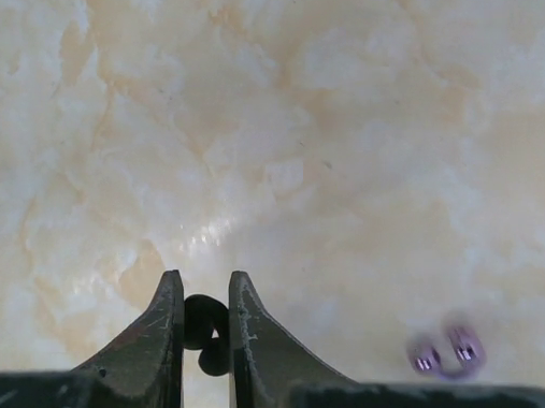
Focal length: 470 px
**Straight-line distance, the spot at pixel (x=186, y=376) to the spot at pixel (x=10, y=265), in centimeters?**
18.1 cm

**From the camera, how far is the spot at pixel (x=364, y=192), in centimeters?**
20.9 cm

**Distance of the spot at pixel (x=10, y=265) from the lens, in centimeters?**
21.2 cm

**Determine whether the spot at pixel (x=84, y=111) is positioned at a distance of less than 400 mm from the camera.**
Yep

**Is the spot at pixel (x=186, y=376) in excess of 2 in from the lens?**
Yep

